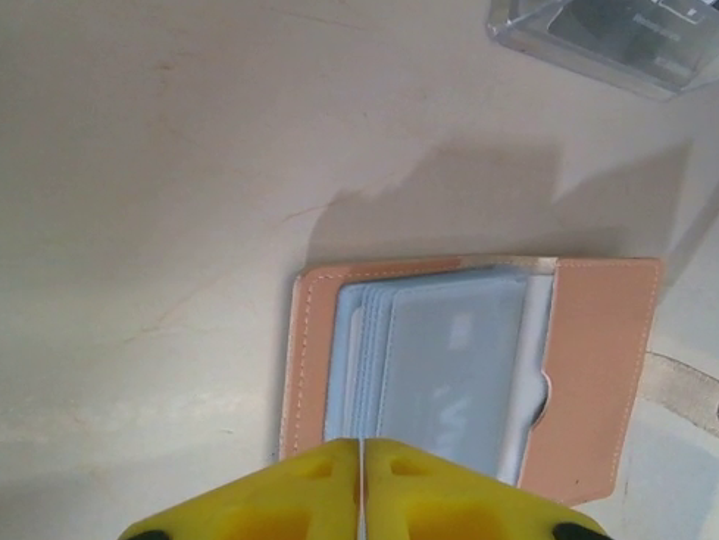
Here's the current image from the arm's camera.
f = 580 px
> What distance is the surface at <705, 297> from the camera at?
29.6 cm
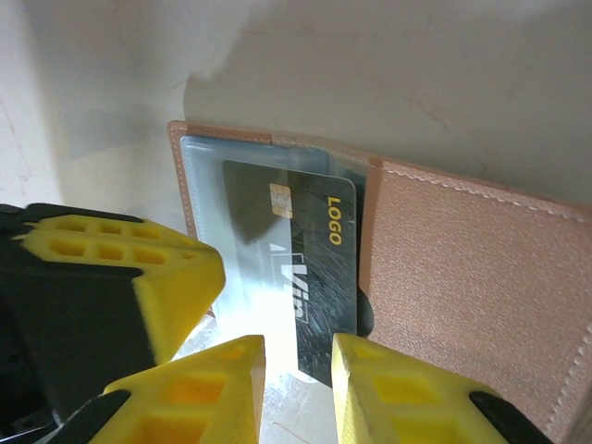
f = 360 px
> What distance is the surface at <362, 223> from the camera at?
10.5 cm
